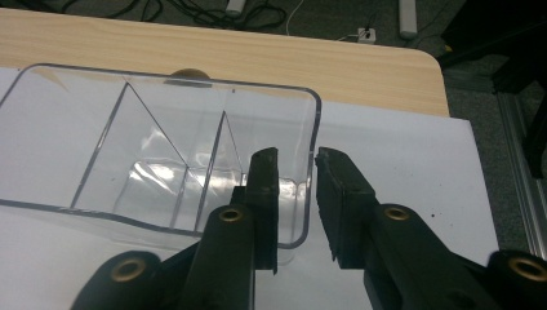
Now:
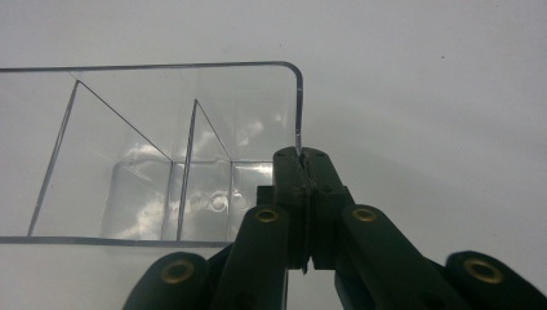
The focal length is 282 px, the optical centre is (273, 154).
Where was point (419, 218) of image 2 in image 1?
out of view
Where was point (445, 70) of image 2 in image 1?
[112, 196]
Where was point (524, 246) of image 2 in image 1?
out of view
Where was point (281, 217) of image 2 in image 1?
on the gripper
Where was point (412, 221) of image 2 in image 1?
out of view
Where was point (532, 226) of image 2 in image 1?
out of view
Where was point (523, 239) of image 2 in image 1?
out of view
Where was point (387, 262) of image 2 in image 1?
on the gripper
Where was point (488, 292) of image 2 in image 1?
on the gripper
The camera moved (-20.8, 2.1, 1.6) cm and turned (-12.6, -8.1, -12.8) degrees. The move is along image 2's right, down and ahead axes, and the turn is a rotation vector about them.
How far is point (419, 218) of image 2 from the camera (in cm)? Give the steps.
In image 1: out of view, so can't triangulate
Estimated depth ≈ 17.6 cm
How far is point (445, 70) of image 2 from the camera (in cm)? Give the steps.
In image 1: (112, 196)
Lens distortion: small
Without the rotation = (112, 196) rotated by (12.6, 8.1, 12.8) degrees = (162, 103)
Parallax in x = 162 − 445 = -283 px
Pixels from centre = 162 − 273 = -111 px
Depth = (focal length × move right − pixels from centre × move ahead) / parallax = (282 × (-20.8) − (-111) × 1.6) / (-283) = (-5865.6 − (-177.6)) / (-283) = -5688 / (-283) = 20.1 cm
